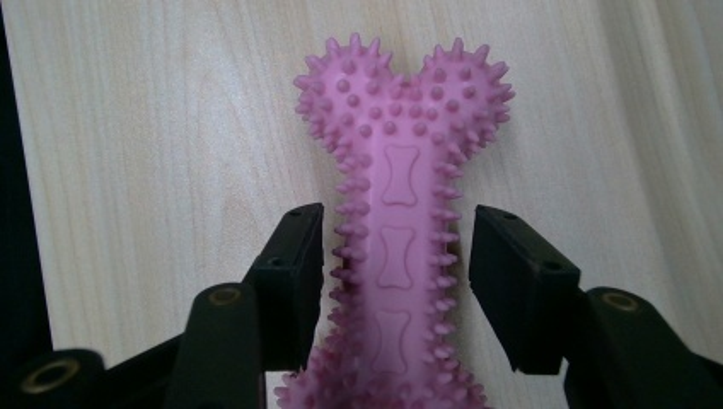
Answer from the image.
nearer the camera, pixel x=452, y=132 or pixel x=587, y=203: pixel x=452, y=132
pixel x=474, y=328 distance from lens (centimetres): 11.8
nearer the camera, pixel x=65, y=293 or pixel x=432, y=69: pixel x=432, y=69
